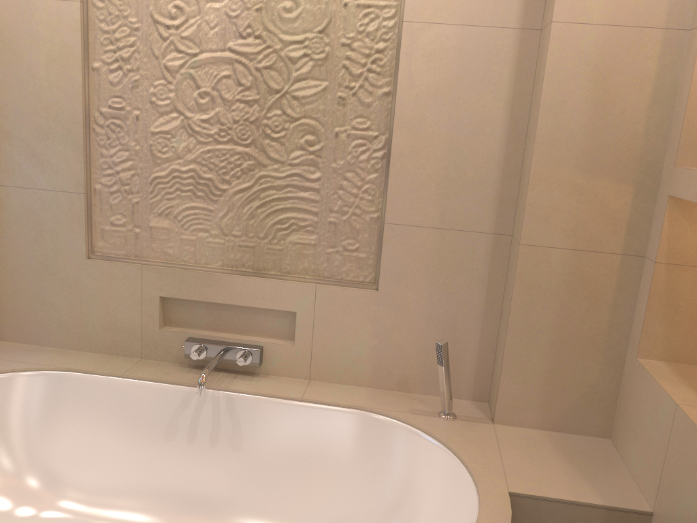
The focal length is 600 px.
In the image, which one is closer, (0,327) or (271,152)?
(271,152)

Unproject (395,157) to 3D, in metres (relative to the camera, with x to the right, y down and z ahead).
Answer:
(0.16, -0.34, 1.98)

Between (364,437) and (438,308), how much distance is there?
0.50 metres

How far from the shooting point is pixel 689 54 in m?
1.64

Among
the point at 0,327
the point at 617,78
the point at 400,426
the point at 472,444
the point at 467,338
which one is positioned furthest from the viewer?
the point at 0,327

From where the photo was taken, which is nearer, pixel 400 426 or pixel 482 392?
pixel 400 426

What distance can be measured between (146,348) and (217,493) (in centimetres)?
60

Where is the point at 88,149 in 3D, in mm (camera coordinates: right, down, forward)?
(-913, -394, 2123)

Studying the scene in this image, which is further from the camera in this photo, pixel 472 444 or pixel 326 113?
pixel 326 113

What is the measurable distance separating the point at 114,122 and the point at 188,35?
0.40 meters

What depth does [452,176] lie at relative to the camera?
1.97 meters

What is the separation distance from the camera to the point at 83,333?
2.27 m

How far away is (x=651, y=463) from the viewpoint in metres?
1.61

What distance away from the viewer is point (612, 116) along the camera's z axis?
68.1 inches

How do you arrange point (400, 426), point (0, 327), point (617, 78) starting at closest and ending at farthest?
point (617, 78) < point (400, 426) < point (0, 327)

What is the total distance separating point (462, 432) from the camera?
190 cm

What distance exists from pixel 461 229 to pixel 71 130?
54.6 inches

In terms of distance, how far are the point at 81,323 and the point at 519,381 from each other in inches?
62.5

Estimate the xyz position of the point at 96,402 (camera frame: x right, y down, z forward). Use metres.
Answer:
(-0.88, 0.49, 2.11)

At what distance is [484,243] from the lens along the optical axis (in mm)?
2004

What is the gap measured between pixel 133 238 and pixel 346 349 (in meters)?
0.87

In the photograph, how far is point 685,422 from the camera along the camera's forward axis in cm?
144

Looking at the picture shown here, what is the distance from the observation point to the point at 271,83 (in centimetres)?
200
